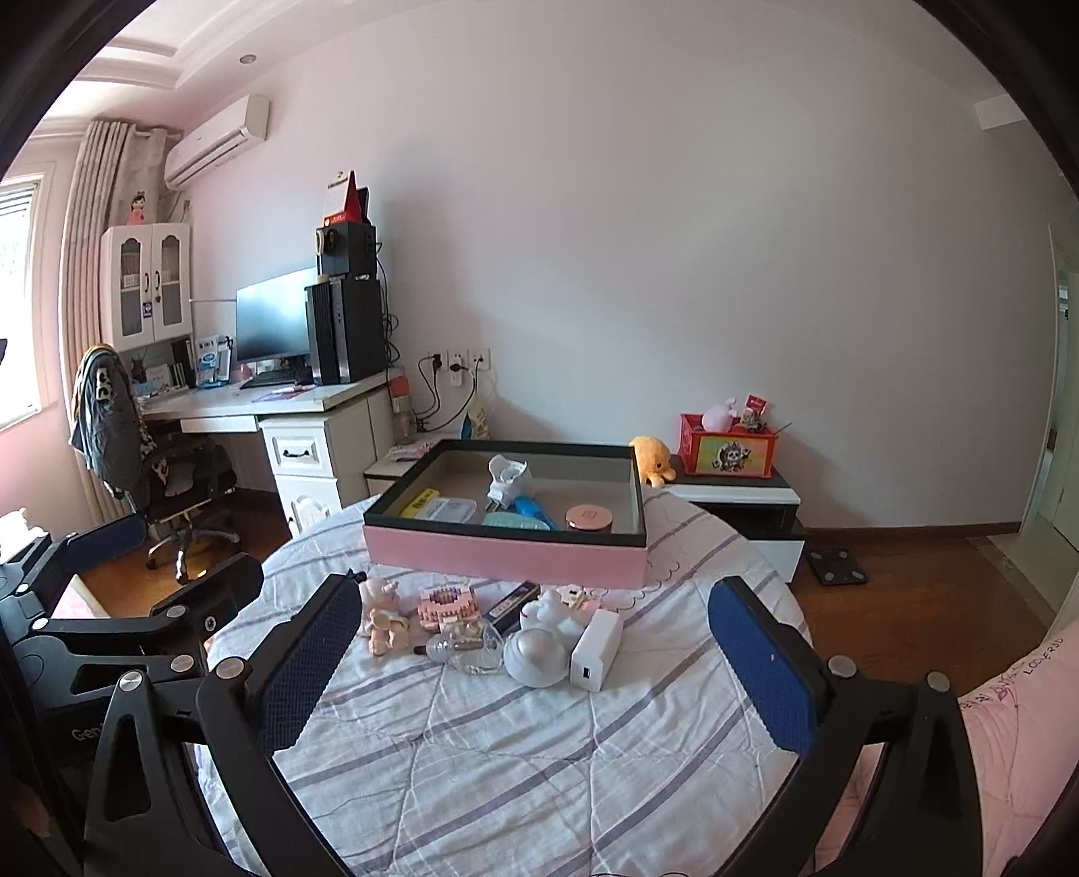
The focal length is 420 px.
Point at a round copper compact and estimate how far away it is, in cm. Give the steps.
Position in the image: (589, 517)
Opposite edges: (565, 517), (613, 518)
Size in pixels = sqrt((613 - 565)^2 + (518 - 517)^2) = 48 px
Real size ≈ 4.5 cm
Depth = focal length * real size / size in pixels = 420 * 4.5 / 48 = 39.4 cm
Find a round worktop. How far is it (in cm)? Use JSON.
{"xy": [539, 755], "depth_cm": 20.8}
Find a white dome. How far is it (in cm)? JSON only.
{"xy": [535, 658], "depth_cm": 25.3}
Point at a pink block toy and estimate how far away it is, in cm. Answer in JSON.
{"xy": [444, 604], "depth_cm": 32.9}
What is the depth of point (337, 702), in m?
0.236
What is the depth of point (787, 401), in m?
1.381
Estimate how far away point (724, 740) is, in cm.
20.0
